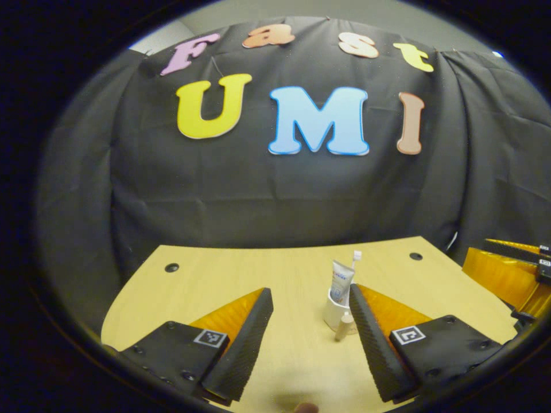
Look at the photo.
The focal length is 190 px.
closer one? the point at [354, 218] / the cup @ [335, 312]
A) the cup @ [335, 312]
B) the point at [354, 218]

A)

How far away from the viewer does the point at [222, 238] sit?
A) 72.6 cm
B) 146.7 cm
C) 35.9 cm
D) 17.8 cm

A)

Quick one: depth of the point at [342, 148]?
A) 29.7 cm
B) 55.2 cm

B)

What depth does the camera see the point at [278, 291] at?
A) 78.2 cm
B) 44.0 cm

B)

